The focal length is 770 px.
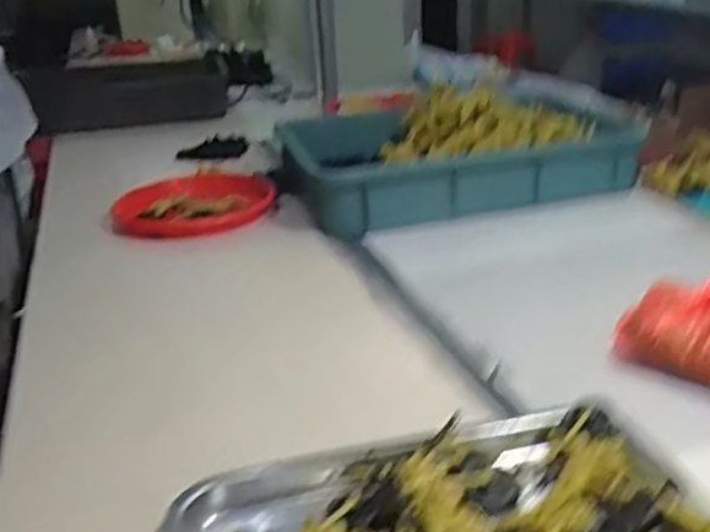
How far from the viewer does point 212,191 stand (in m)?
1.20

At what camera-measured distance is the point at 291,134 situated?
1.26 metres

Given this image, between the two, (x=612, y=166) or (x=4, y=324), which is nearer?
(x=4, y=324)

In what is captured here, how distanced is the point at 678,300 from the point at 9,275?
2.246 ft

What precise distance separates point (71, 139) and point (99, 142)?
5.5cm

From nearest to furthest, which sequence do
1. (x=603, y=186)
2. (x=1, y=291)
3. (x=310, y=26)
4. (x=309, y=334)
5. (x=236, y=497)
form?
(x=236, y=497), (x=1, y=291), (x=309, y=334), (x=603, y=186), (x=310, y=26)

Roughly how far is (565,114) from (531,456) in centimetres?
69.1

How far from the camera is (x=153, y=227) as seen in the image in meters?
1.07

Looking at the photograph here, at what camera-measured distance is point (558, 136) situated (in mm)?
1130

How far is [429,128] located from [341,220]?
0.30 meters

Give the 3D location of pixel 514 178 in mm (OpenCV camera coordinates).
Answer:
(230, -126, 1099)

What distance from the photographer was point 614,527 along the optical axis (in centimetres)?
50.3

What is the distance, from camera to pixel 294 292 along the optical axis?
3.411 ft

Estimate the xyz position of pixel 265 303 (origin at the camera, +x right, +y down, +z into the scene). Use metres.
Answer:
(-0.124, 0.052, 1.079)

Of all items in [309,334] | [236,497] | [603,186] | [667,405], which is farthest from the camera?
[603,186]

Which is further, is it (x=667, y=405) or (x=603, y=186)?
(x=603, y=186)

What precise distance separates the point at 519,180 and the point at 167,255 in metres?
0.51

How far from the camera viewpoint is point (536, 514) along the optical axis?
1.659 feet

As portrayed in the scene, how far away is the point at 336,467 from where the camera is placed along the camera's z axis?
572 mm

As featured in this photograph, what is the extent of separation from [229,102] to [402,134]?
68.0 centimetres

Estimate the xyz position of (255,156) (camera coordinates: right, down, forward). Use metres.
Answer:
(-0.192, -0.213, 1.503)

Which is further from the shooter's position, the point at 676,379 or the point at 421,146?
the point at 421,146

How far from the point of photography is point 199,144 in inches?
59.30
